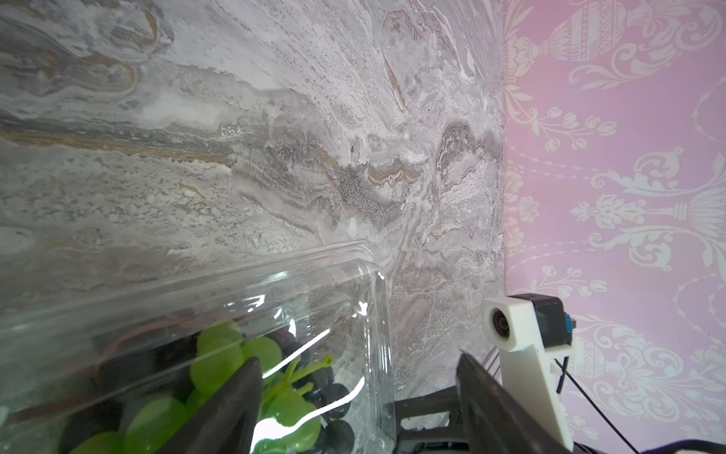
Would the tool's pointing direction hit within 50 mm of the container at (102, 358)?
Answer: Nope.
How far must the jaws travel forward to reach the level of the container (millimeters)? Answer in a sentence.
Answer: The gripper's remaining advance to be level with the container is 15 mm.
